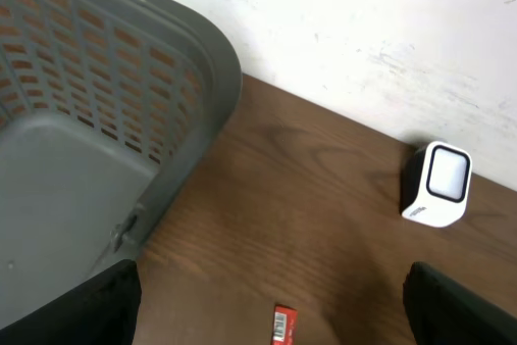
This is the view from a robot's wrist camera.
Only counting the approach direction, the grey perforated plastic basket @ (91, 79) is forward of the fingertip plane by 31.5 cm.
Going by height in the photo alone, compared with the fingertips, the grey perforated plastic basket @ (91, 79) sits higher.
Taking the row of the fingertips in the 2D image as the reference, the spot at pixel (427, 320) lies below it.
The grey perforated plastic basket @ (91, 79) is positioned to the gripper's left.
